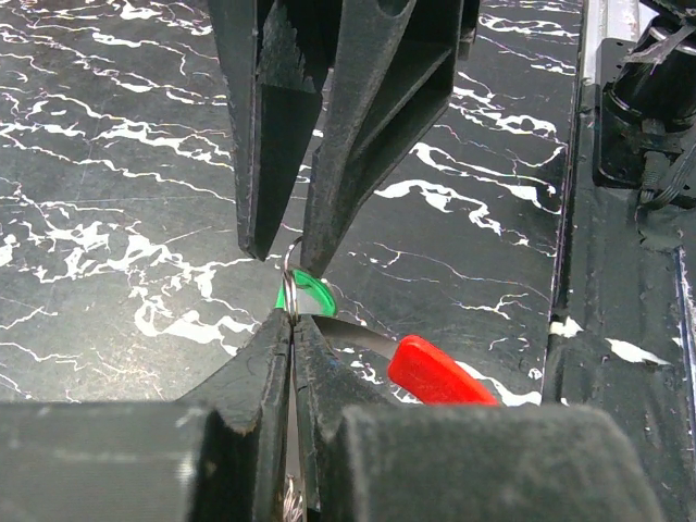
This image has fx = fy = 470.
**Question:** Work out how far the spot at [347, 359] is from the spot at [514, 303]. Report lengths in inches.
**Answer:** approx. 4.1 inches

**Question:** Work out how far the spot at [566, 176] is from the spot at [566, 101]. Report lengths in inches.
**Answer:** approx. 3.6 inches

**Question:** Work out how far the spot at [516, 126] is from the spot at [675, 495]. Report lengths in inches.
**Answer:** approx. 10.3 inches

